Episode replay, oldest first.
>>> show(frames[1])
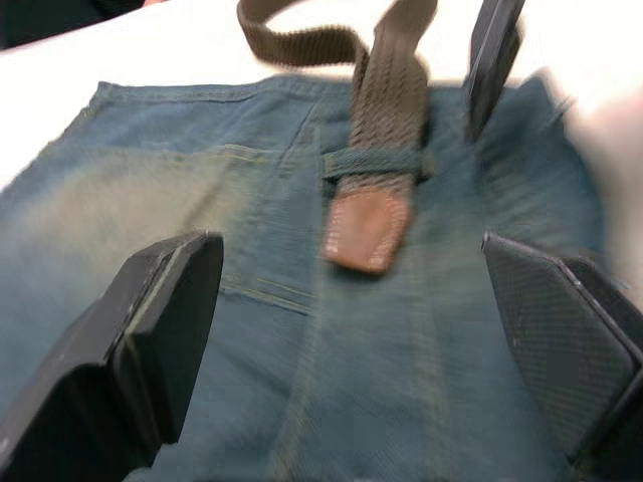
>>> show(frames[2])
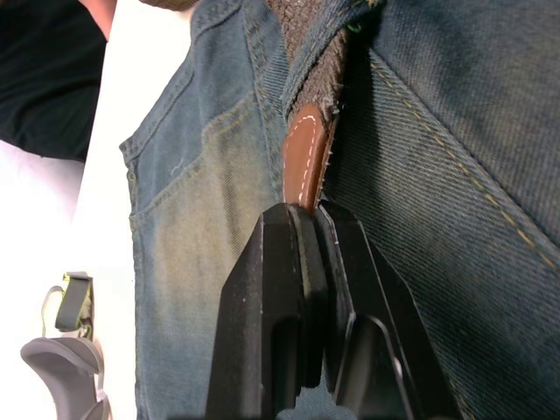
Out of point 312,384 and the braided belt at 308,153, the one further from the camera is the braided belt at 308,153.
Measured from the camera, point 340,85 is 0.095 m away.
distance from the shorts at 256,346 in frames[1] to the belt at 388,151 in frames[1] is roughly 0.104 m
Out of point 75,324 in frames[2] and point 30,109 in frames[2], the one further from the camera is point 30,109 in frames[2].
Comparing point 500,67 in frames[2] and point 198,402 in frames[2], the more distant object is point 198,402 in frames[2].
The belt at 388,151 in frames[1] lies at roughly 0.184 m from the camera.
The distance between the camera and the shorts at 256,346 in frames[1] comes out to 0.153 m.
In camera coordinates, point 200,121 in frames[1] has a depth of 0.286 m.
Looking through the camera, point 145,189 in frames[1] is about 0.251 m away.
